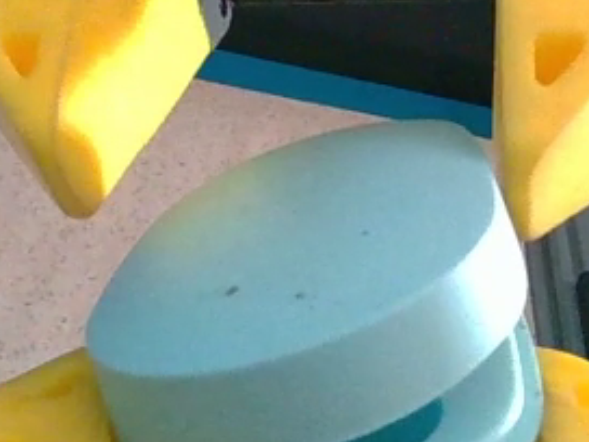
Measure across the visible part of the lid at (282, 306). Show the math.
True size ≈ 3.5 cm
Opposite edges: (99, 373), (510, 223)
Size in pixels = √((510 - 99)² + (373 - 223)²) = 438 px
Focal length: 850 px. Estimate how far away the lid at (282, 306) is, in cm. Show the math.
Distance = focal length × true size / size in pixels = 850 × 3.5 / 438 = 6.8 cm
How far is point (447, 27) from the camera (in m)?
0.73
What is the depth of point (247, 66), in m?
0.76
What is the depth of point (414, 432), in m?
0.07
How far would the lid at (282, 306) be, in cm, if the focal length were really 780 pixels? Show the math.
Distance = focal length × true size / size in pixels = 780 × 3.5 / 438 = 6.2 cm
